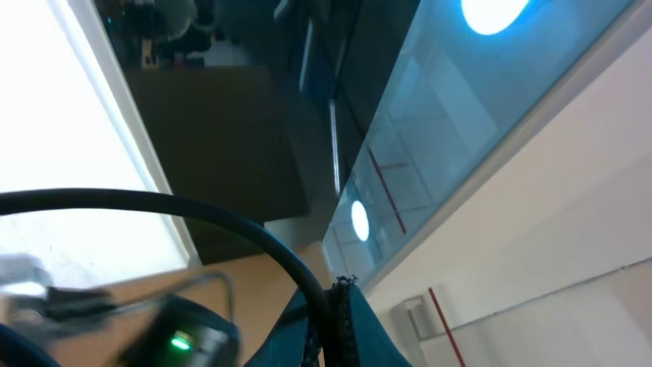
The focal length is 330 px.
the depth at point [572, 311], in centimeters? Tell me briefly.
Seen from the camera, point [572, 311] lies at a depth of 182.9 cm.

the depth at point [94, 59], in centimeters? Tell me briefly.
Seen from the camera, point [94, 59] lies at a depth of 38.1 cm.

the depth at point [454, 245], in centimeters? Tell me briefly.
Seen from the camera, point [454, 245] lies at a depth of 173.4 cm.

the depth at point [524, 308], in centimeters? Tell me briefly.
Seen from the camera, point [524, 308] lies at a depth of 213.9 cm.

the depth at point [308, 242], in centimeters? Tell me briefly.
Seen from the camera, point [308, 242] lies at a depth of 117.0 cm.

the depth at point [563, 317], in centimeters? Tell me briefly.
Seen from the camera, point [563, 317] lies at a depth of 189.3 cm.

